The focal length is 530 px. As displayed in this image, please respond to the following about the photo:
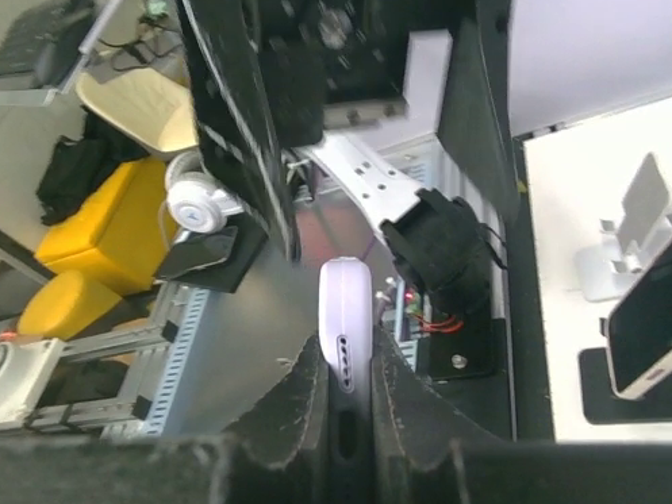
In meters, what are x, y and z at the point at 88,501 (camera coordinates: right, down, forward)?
(-0.015, 0.015, 0.032)

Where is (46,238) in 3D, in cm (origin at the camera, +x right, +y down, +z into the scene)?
(-129.5, -5.8, 240.7)

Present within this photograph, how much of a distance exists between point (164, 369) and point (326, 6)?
2.180 feet

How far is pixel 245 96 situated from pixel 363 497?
5.55 inches

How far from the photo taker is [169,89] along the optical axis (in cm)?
224.0

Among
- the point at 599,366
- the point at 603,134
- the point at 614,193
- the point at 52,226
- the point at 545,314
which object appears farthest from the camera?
the point at 52,226

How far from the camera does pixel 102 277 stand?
2.299 meters

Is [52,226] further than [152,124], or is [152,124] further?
[52,226]

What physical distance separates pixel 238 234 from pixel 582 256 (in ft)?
1.710

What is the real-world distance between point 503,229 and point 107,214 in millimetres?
1971

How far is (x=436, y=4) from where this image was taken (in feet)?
0.744

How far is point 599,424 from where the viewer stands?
1.420 ft

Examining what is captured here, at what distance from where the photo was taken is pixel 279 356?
0.674 m

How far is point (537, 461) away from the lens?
0.032 metres

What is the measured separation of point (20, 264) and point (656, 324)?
8.570ft

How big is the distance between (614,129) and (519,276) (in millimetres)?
229

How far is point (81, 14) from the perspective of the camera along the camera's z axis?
2.102 ft

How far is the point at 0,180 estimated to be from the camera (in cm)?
232.7

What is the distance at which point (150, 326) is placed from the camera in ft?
2.704

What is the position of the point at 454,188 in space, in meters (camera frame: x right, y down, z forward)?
(0.159, -0.084, 0.703)

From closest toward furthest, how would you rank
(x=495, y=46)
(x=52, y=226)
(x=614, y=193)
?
(x=495, y=46), (x=614, y=193), (x=52, y=226)

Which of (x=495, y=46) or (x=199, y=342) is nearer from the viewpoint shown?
(x=495, y=46)

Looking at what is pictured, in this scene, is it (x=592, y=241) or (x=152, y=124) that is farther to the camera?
(x=152, y=124)
